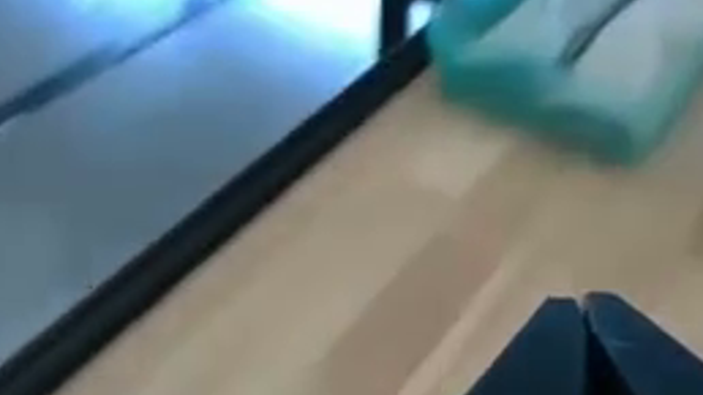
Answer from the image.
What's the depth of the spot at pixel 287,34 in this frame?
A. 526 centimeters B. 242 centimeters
B
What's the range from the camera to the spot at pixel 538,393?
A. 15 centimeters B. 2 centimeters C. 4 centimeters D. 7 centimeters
D
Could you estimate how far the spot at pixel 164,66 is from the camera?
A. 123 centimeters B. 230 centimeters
B
